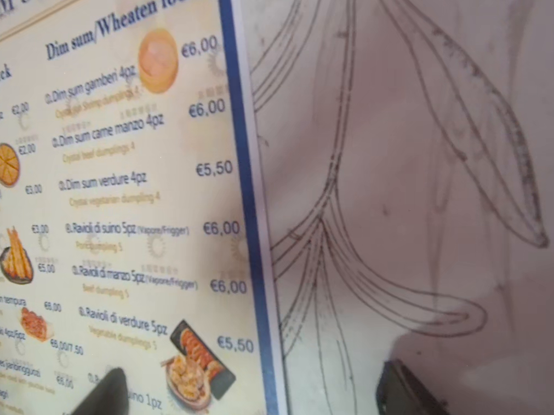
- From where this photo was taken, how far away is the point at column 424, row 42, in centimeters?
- Roughly 8.4 cm from the viewpoint.
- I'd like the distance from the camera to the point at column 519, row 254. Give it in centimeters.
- Looks like 8.4 cm.
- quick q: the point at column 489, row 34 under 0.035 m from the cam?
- no
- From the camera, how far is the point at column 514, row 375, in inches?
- Approximately 3.5 in.
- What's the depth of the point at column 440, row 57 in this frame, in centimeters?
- 8.4 cm, roughly.
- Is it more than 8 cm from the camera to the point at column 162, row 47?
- yes
